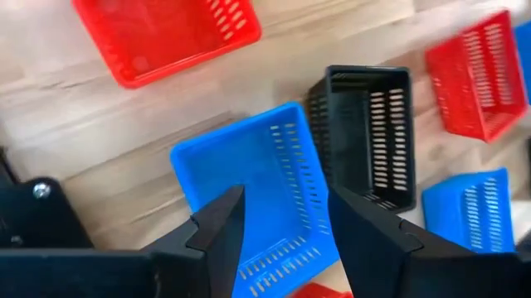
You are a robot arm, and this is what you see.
To place the blue basket at pixel <467, 208> at the red basket at pixel <158, 36>, the robot would have to move it horizontally to the left in the image.
For the red basket at pixel <158, 36> to get to the black basket at pixel <360, 98>, it must be dragged across the image to the right.
The vertical direction in the picture that takes the red basket at pixel <158, 36> to the blue basket at pixel <467, 208> is down.
